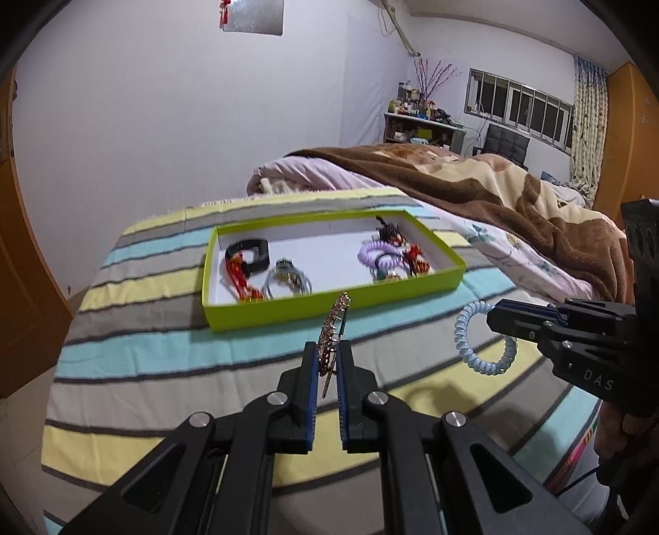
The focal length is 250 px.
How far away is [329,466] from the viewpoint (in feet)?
0.435

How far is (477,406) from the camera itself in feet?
0.532

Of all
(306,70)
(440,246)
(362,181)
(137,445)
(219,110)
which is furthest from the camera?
(306,70)

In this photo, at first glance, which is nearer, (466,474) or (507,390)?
(466,474)

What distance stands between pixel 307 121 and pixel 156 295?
1.632 m

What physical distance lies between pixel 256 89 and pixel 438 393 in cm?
153.3

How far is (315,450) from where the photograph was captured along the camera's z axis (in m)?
0.141

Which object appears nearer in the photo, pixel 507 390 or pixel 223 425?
pixel 223 425

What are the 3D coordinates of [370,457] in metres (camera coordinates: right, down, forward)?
(0.030, 0.116, 0.137)

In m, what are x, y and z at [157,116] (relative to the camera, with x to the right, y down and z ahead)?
(-0.766, -0.758, 0.771)

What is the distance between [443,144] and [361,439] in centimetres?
262.5

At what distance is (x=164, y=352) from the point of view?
0.188 m

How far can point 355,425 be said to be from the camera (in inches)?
2.61

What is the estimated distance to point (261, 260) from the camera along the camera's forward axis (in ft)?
0.887

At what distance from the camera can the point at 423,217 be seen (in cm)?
42.0

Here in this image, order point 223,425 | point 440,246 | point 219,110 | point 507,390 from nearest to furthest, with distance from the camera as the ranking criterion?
1. point 223,425
2. point 507,390
3. point 440,246
4. point 219,110

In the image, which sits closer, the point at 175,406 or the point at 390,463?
the point at 390,463

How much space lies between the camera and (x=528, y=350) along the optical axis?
20.2 centimetres

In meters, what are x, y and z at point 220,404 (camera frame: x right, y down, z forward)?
(-0.078, 0.091, 0.161)

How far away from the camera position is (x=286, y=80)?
1.150 meters

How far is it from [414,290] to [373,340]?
0.073 metres

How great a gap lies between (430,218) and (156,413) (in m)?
0.479

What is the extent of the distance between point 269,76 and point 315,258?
55.53 inches
